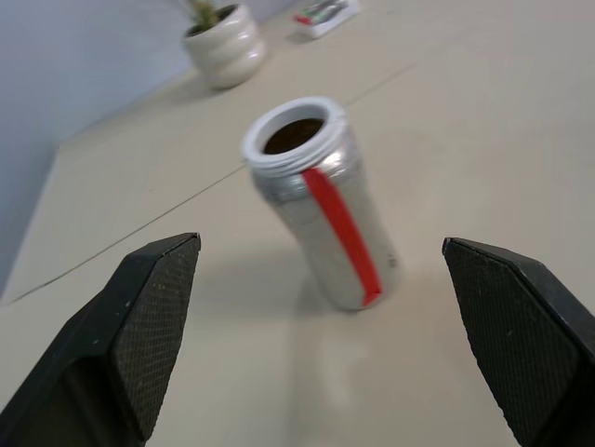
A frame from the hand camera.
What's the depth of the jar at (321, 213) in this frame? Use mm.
159 millimeters

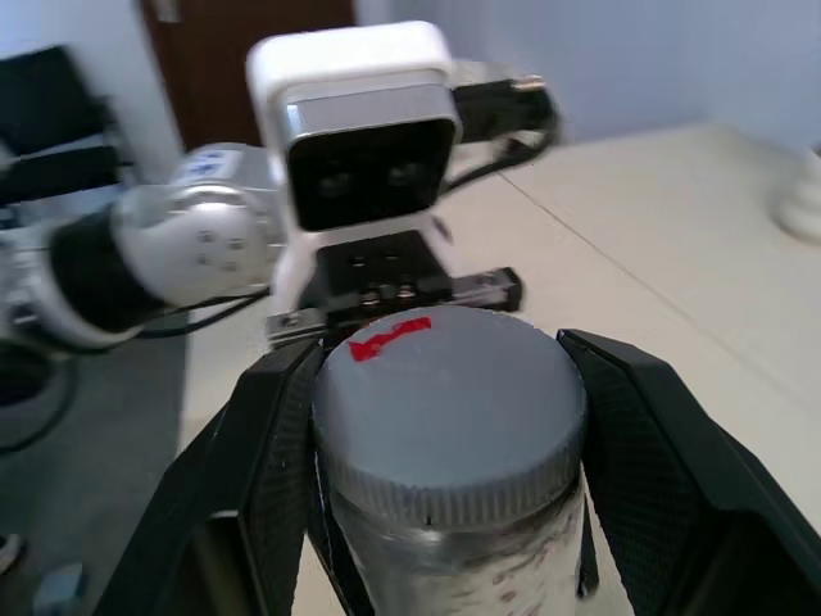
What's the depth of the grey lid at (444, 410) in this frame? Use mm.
82 millimeters

